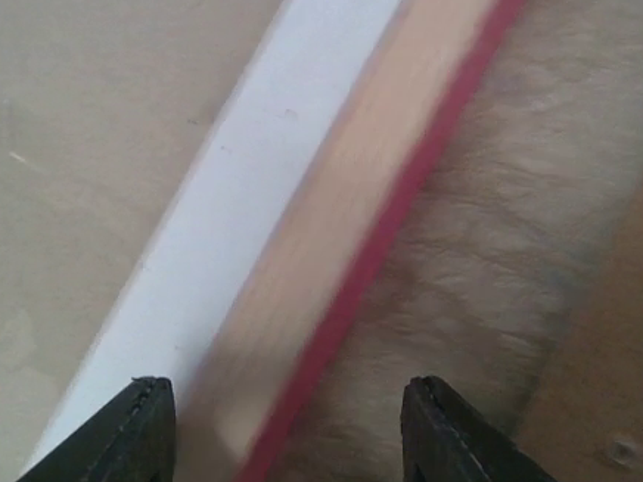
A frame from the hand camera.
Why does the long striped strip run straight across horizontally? It doesn't, it runs diagonally.
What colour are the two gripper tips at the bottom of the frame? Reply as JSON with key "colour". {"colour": "black"}
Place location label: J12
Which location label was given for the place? J12
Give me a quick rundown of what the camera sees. A long striped strip or edge runs diagonally across a blurry view, with a mottled brownish surface to its right and a plainer beige-grey area to its left. Two dark ridged gripper tips poke in at the bottom, and a flat brown piece sits at the right edge.
From where this photo was taken, how far away is the spot at (x=300, y=112)? Use cm. Answer in JSON. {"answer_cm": 11.6}
Can you tell how far the point at (x=602, y=226) is from the camera? Use cm. Answer in JSON. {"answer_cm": 10.3}
